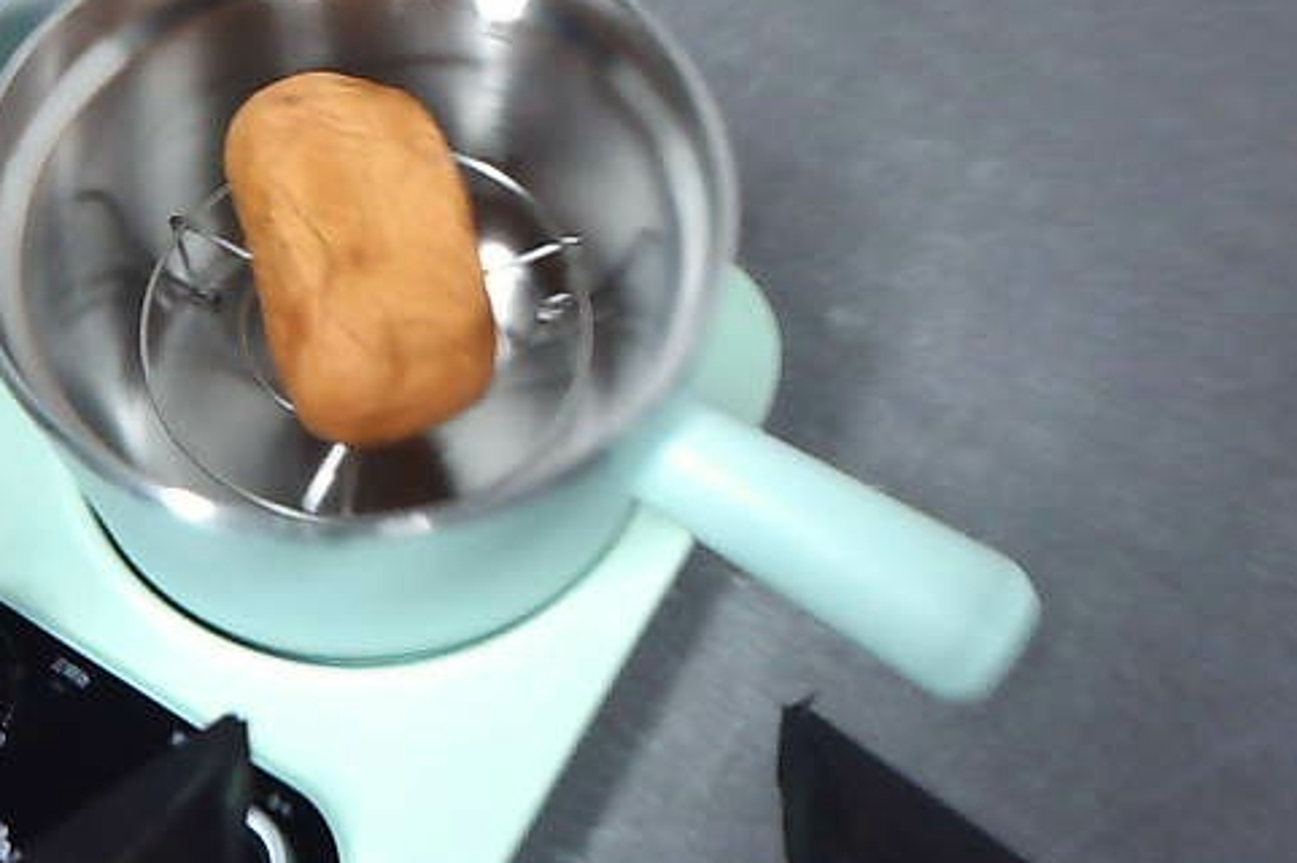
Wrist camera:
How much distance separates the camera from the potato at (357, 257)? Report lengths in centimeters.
24.5 cm

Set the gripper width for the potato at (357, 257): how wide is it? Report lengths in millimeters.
48 mm

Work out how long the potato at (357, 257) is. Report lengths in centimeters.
8.4 cm

